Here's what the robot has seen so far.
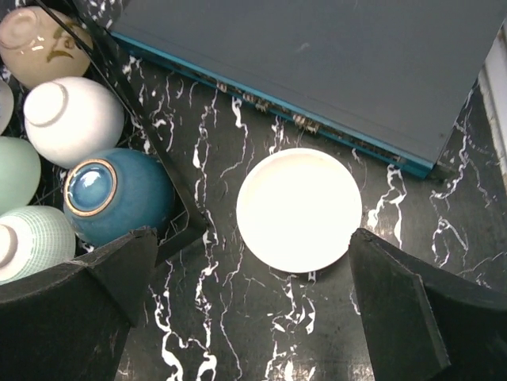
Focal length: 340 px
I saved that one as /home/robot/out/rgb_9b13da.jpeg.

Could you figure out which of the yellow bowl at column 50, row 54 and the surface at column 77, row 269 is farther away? The yellow bowl at column 50, row 54
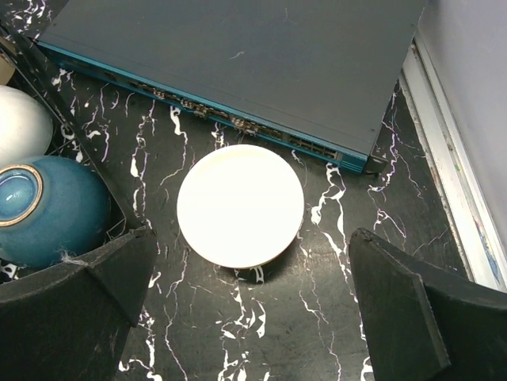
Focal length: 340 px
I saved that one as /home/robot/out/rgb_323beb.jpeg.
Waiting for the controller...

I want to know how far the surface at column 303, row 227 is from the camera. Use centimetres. 37.9 cm
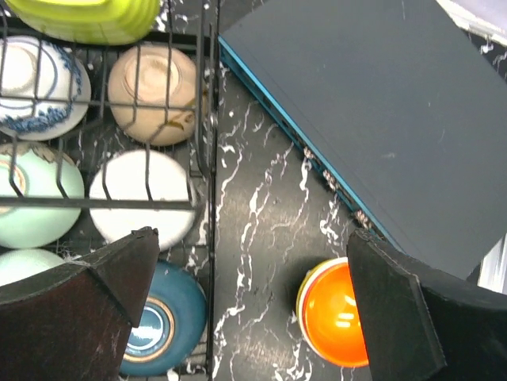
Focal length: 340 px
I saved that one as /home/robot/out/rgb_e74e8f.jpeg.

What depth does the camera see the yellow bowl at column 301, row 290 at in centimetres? 38.4 cm
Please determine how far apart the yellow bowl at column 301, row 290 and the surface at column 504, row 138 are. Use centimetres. 35.9 cm
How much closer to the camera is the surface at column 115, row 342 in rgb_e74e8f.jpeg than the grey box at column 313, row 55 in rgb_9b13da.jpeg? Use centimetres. 28.1 cm
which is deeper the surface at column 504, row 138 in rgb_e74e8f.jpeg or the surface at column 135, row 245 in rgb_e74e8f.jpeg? The surface at column 504, row 138 in rgb_e74e8f.jpeg
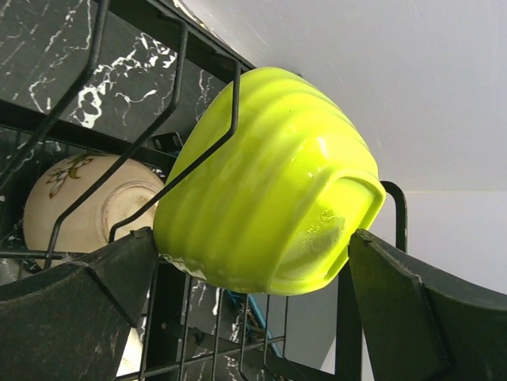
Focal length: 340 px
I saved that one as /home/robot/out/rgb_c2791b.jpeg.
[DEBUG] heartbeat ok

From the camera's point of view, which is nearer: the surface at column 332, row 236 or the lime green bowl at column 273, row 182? The lime green bowl at column 273, row 182
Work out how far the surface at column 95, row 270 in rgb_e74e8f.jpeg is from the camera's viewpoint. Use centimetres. 9.7 cm
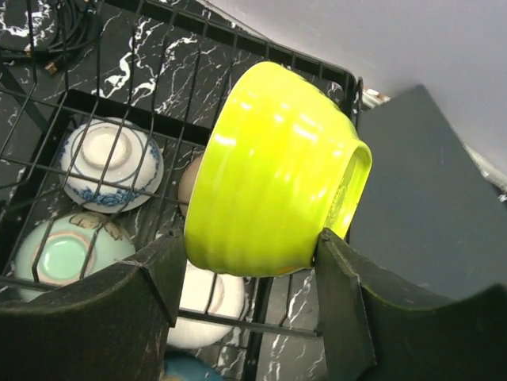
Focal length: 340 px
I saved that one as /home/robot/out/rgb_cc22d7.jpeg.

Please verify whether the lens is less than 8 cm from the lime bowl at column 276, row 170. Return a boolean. False
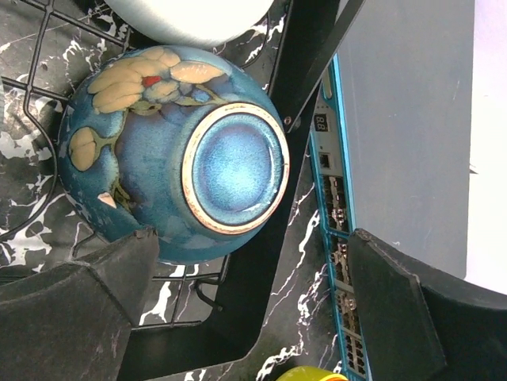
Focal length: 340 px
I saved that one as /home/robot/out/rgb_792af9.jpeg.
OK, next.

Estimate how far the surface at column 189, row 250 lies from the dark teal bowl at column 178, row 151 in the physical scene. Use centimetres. 5.0 cm
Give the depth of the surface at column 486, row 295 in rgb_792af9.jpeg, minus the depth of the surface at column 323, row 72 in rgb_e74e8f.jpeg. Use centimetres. -37.0 cm
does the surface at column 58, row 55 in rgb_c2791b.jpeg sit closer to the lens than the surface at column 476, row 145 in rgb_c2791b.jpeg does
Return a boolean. True
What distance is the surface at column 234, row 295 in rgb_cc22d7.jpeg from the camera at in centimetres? 36.8 cm
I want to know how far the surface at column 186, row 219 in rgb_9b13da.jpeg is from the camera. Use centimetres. 41.5 cm
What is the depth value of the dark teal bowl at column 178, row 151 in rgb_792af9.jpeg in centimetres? 13.9 cm
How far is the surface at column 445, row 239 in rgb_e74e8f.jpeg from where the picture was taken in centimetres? 43.3 cm
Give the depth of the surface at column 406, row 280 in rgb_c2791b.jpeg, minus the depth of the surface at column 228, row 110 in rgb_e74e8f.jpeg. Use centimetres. -37.7 cm
